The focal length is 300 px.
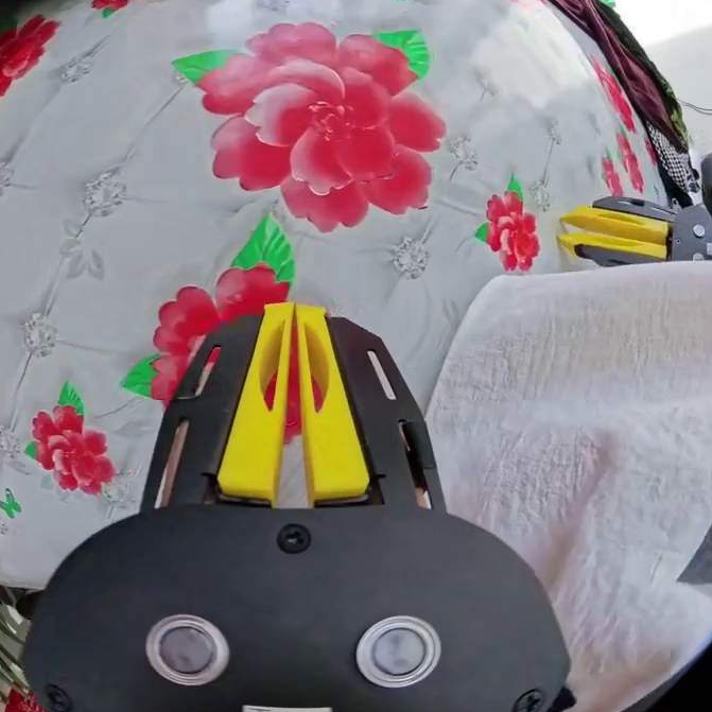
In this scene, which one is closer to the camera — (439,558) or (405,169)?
(439,558)

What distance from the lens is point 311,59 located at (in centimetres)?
17.0

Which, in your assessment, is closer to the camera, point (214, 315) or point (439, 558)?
point (439, 558)

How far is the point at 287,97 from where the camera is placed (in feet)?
0.57

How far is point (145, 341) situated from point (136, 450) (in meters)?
0.09

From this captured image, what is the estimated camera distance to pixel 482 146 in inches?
9.13

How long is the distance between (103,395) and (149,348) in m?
0.06

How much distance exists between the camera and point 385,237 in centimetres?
21.9

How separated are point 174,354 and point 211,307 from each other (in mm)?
46

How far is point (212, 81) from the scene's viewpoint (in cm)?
15.3

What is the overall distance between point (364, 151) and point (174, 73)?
17.9 cm

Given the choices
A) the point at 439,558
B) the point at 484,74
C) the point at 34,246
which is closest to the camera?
the point at 439,558

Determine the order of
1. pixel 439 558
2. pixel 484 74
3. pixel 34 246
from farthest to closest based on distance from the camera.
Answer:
pixel 484 74 > pixel 34 246 > pixel 439 558

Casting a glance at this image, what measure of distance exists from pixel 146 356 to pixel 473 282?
27.5 cm

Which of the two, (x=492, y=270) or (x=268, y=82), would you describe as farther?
(x=492, y=270)

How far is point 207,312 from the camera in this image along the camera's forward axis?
0.19 m

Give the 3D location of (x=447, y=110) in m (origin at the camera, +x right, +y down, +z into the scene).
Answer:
(0.097, -0.219, 0.214)

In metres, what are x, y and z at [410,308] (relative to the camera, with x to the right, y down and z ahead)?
(0.044, -0.037, 0.237)

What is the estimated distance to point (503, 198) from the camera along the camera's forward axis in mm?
249

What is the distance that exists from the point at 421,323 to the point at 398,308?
0.081 ft

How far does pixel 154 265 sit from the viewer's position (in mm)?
174

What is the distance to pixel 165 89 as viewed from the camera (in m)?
0.14

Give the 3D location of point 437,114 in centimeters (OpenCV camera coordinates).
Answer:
(8.5, -21.2, 21.1)
